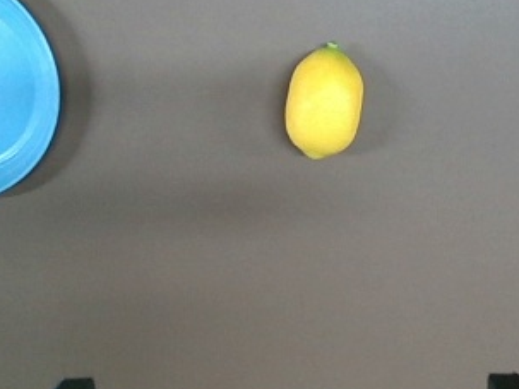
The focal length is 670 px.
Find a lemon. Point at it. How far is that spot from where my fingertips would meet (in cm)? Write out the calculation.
Where the fingertips would meet: at (294, 384), depth ≈ 16.4 cm
Lemon: at (324, 101), depth ≈ 50.3 cm
Ahead = object depth − fingertip depth = 50.3 − 16.4 = 33.9 cm
Right of the fingertips ≈ 0.0 cm
Down from the fingertips ≈ -9.1 cm
Distance = √(ahead² + right² + down²) = √(33.9² + 0.0² + (-9.1)²) = 35.1 cm
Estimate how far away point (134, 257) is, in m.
0.60
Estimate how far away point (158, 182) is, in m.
0.59
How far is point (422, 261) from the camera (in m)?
0.60
